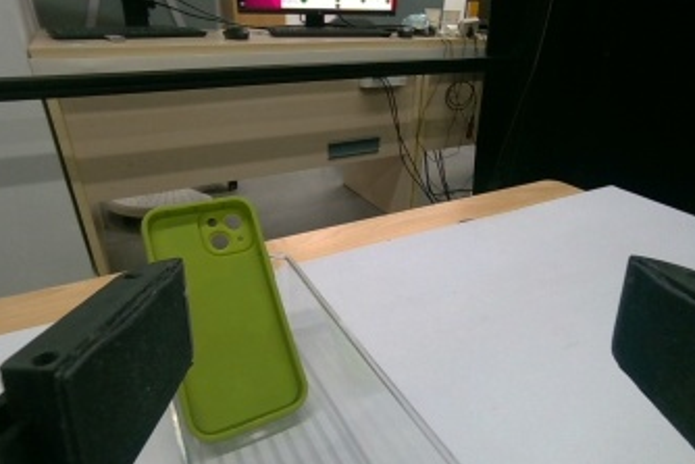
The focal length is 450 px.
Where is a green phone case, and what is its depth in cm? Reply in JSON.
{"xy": [242, 388], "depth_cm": 28.3}
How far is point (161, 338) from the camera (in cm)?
7.9
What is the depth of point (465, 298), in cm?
41.2
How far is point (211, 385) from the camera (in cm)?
27.9
